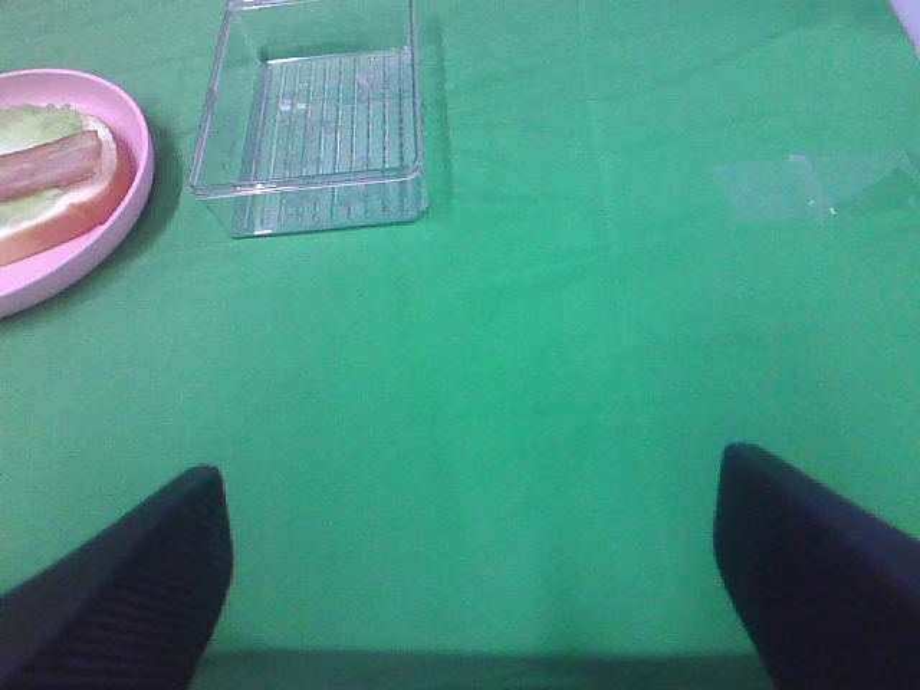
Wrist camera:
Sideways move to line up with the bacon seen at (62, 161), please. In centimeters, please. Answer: 23.7 to the left
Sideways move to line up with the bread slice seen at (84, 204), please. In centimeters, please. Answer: 22.1 to the left
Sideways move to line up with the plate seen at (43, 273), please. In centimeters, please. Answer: 22.3 to the left
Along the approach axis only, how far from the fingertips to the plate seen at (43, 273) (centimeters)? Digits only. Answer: 28.5
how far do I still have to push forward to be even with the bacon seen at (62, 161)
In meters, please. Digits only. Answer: 0.355
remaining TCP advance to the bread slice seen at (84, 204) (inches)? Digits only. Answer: 13.3
